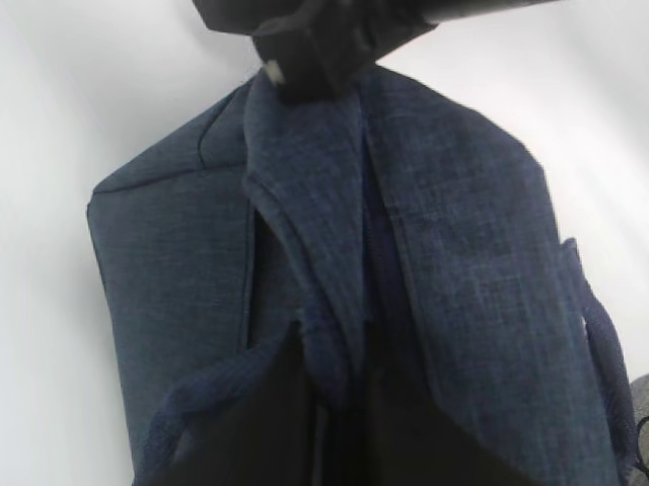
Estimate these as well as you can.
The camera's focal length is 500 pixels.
the point at <255, 472> depth (from camera)	6 centimetres
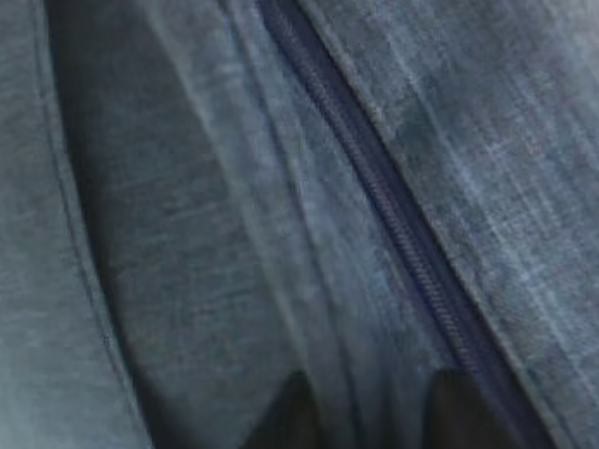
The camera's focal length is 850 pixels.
the point at <577, 289> depth (from camera)	12 centimetres
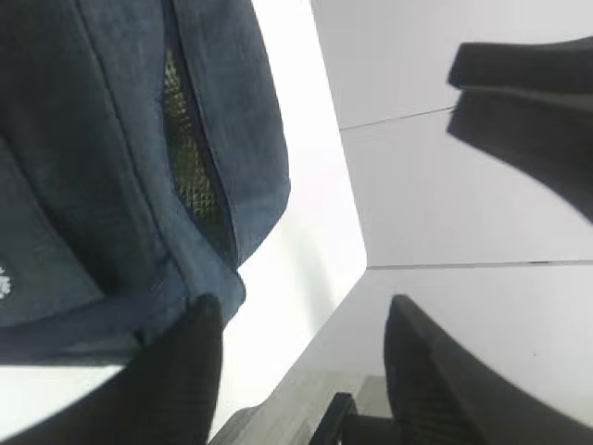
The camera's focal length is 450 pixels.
the point at <268, 383> depth (from camera)	54 centimetres
